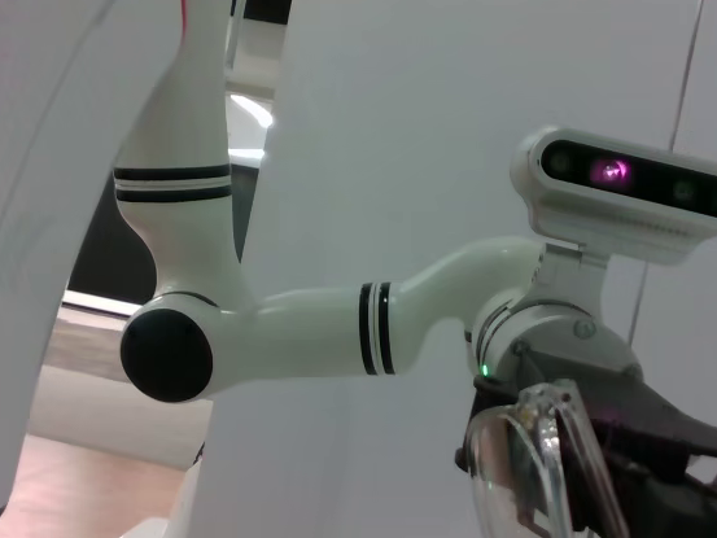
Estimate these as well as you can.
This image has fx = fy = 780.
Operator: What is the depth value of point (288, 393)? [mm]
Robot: 819
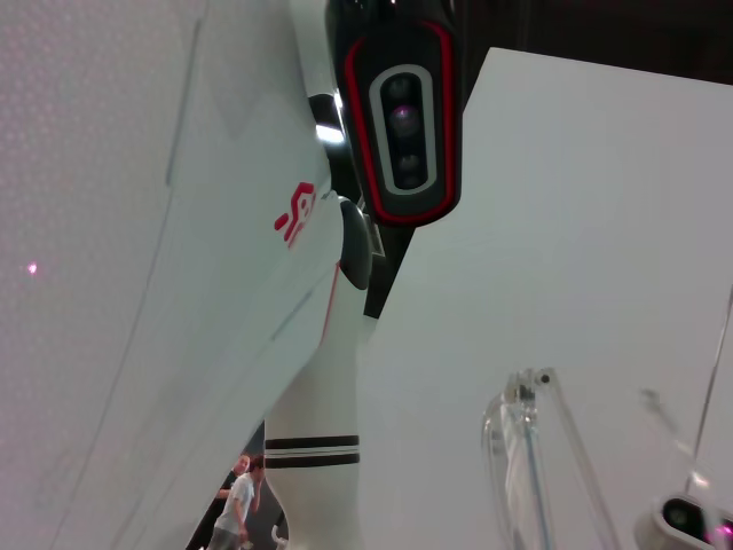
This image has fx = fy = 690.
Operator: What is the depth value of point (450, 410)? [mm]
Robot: 853
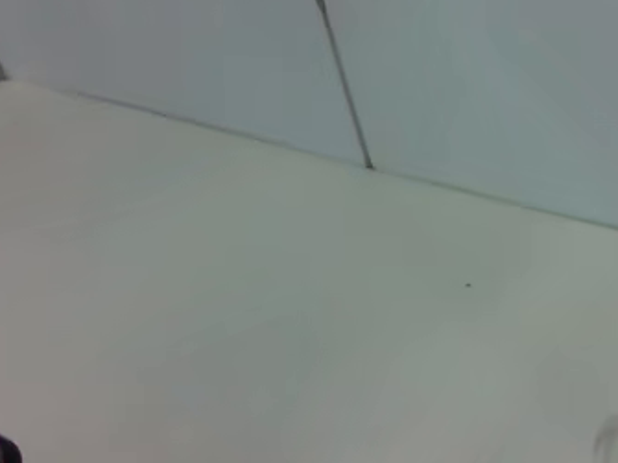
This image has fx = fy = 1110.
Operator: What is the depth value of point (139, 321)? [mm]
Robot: 639
